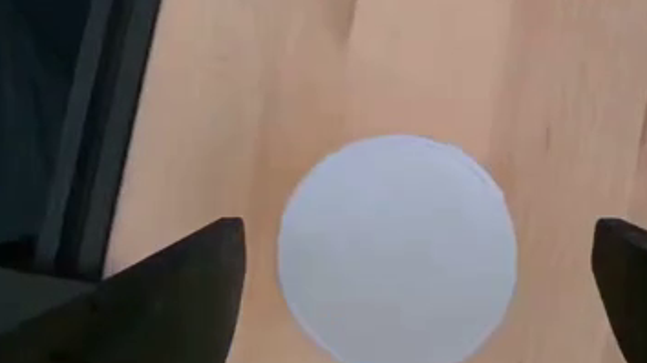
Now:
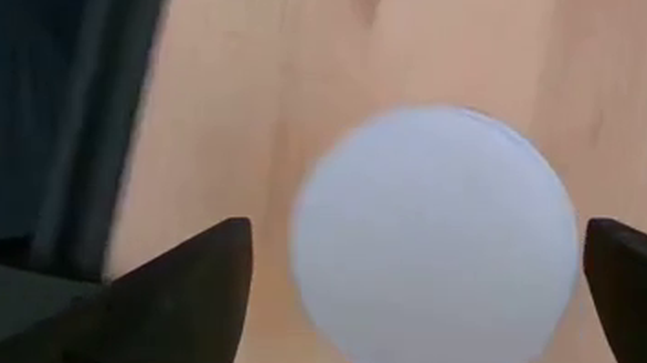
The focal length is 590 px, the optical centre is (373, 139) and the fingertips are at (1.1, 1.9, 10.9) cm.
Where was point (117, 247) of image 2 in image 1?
[113, 247]
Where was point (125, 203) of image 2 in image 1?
[121, 206]
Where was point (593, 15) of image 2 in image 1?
[543, 39]
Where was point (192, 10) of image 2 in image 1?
[183, 28]
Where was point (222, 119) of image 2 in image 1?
[210, 128]
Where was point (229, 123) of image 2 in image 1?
[217, 131]
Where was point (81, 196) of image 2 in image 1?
[80, 200]
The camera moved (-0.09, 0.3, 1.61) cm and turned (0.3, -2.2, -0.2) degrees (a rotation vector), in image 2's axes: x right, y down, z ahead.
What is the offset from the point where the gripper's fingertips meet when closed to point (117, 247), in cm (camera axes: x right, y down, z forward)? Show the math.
Same point in image 1: (113, 247)
Lens distortion: small
Corrected for the turn = (113, 247) rotated by (-0.3, 2.2, 0.2) degrees = (139, 248)
Shift in x = 139 - 117 = 22 px
Pixels from centre = 139 - 373 = -234 px
Depth = (focal length · move right - pixels from centre · move ahead) / shift = (590 · (-0.09) - (-234) · 1.61) / 22 = (-53.1 - (-376.74)) / 22 = 323.64 / 22 = 14.7 cm
Right of the camera = (x - centre x) · depth / focal length = (117 - 373) · 14.7 / 590 = -6.4 cm
Down from the camera = (y - centre y) · depth / focal length = (247 - 139) · 14.7 / 590 = 2.7 cm
From the fingertips = (right, down, depth) - fingertips = (-6.4, 2.7, 14.7) - (1.1, 1.9, 10.9) = (-7.5, 0.8, 3.8) cm
Between the fingers? no
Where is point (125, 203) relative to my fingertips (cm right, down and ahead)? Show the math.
Same point in image 1: (121, 206)
Lens distortion: small
Corrected for the turn = (121, 206) rotated by (-0.3, 2.2, 0.2) degrees = (147, 207)
Shift in x = 147 - 125 = 22 px
Pixels from centre = 147 - 373 = -226 px
Depth = (focal length · move right - pixels from centre · move ahead) / shift = (590 · (-0.09) - (-226) · 1.61) / 22 = (-53.1 - (-363.86)) / 22 = 310.76 / 22 = 14.1 cm
Right of the camera = (x - centre x) · depth / focal length = (125 - 373) · 14.1 / 590 = -5.9 cm
Down from the camera = (y - centre y) · depth / focal length = (203 - 139) · 14.1 / 590 = 1.5 cm
From the fingertips = (right, down, depth) - fingertips = (-5.9, 1.5, 14.1) - (1.1, 1.9, 10.9) = (-7.0, -0.4, 3.2) cm
Between the fingers? no
